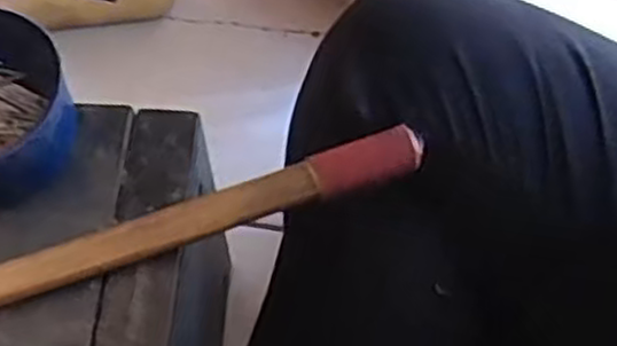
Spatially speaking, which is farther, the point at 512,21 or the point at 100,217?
the point at 512,21

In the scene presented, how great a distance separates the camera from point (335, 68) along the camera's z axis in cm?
44.1

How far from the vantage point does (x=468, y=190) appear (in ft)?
1.39

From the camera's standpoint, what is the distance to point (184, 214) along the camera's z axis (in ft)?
1.23

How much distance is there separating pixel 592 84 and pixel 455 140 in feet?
0.27

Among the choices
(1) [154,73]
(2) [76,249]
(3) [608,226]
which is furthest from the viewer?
(1) [154,73]

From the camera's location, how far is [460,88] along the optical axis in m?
0.42

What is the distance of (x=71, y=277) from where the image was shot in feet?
1.20

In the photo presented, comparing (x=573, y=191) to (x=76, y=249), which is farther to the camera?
(x=573, y=191)

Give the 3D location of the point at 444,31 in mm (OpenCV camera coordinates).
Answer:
(72, -75, 441)

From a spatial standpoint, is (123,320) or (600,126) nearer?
(123,320)

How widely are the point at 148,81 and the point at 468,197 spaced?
1.049 feet

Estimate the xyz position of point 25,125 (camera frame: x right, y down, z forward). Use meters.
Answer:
(-0.137, -0.023, 0.407)

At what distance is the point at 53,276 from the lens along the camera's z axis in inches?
14.30

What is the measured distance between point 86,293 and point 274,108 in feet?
0.99

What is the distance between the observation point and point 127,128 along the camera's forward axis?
0.41m

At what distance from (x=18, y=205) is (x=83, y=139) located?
44mm

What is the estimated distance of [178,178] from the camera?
1.306 ft

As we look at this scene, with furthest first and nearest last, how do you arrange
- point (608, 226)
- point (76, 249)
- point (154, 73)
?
point (154, 73) > point (608, 226) > point (76, 249)

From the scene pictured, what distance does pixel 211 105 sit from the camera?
2.088 feet

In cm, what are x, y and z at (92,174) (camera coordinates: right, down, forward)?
(-10.3, 0.1, 39.9)

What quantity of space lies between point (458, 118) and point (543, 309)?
4.32 inches

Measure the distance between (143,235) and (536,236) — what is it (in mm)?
197
